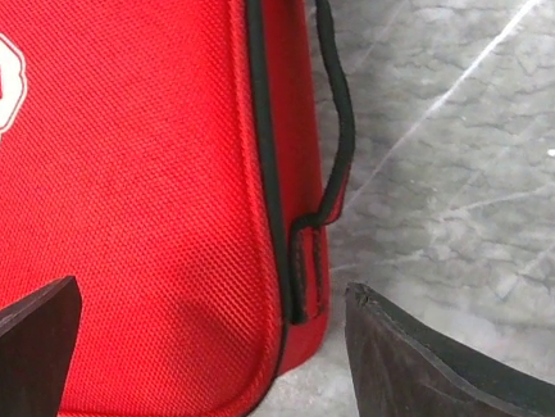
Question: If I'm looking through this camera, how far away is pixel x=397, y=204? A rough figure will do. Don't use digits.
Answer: twenty-six centimetres

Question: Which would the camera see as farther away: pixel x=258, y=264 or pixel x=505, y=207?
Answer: pixel x=505, y=207

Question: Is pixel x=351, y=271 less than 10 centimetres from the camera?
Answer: no

